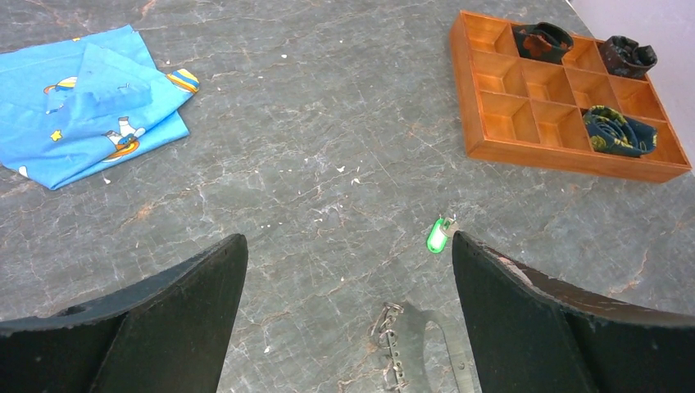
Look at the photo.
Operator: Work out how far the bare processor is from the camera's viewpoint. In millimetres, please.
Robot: I don't see the bare processor anywhere in the frame.
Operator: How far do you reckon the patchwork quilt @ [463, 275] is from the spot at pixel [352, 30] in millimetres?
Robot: This photo doesn't show any patchwork quilt.
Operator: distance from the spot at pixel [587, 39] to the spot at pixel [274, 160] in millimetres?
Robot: Around 589 mm.
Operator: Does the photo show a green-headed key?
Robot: Yep.
